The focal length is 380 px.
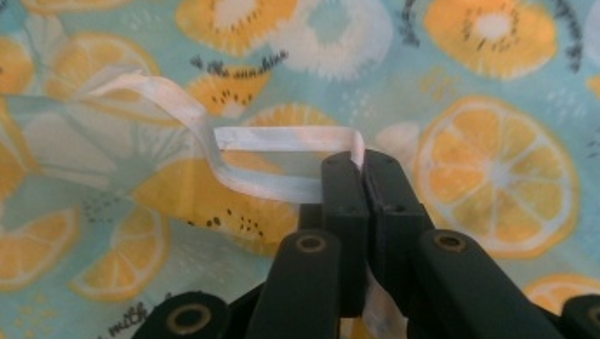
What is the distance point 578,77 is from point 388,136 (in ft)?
0.234

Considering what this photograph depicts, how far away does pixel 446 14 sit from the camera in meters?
0.138

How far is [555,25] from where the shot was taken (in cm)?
13.2

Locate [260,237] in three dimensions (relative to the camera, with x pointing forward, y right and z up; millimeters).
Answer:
(109, -11, -19)

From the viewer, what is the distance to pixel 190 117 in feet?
0.349

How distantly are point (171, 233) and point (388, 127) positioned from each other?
0.076 meters

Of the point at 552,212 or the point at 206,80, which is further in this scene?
the point at 206,80

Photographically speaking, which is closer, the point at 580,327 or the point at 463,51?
the point at 580,327

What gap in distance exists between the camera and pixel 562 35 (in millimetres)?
130

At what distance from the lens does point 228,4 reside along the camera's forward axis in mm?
148

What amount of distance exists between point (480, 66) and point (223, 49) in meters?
0.093

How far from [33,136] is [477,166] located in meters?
0.146

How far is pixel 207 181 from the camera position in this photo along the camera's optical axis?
0.113 meters

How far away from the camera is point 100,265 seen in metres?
0.116

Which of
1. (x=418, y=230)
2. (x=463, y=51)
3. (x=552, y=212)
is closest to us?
(x=418, y=230)

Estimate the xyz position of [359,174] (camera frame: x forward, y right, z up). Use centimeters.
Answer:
(9.3, 1.5, -0.1)

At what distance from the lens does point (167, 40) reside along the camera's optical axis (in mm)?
142

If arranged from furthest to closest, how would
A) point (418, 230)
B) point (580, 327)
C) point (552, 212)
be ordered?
point (552, 212)
point (418, 230)
point (580, 327)

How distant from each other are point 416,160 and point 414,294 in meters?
0.054

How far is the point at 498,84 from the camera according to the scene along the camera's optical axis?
4.97 inches

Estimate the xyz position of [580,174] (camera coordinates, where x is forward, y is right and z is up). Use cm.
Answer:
(11.4, 8.9, -0.2)

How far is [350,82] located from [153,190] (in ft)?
0.242

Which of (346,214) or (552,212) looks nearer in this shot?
(346,214)
